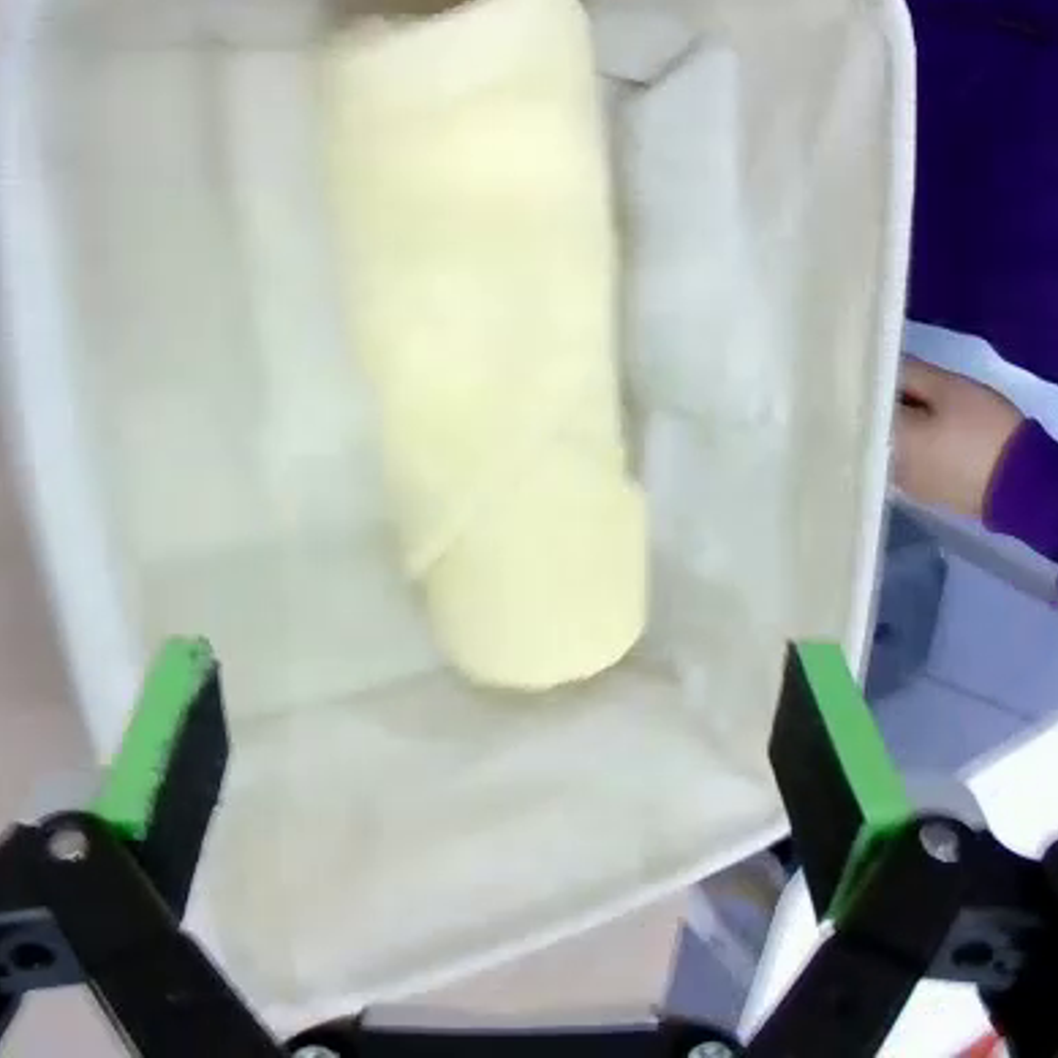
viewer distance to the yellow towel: 26.8 cm
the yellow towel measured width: 7.7 cm
